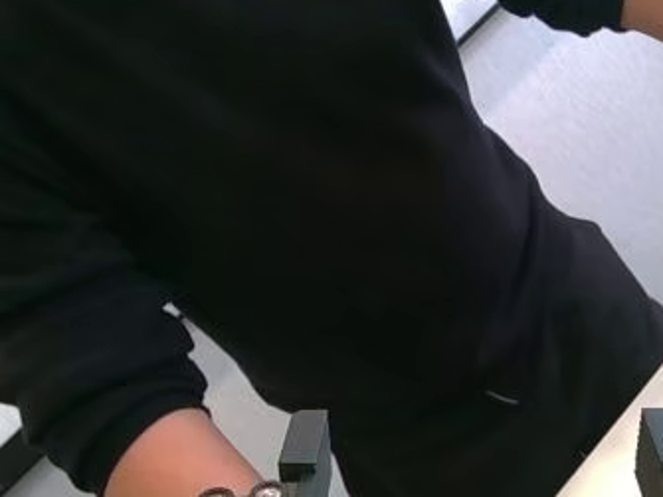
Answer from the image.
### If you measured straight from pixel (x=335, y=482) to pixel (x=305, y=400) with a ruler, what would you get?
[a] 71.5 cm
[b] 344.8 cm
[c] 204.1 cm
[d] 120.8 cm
a

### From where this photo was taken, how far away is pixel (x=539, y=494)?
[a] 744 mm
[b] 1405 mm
a

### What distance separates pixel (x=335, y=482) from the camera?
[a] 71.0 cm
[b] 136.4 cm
b

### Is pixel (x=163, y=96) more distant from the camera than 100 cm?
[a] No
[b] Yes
a

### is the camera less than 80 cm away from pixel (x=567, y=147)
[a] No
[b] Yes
a

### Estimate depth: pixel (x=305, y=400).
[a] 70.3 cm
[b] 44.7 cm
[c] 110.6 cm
a

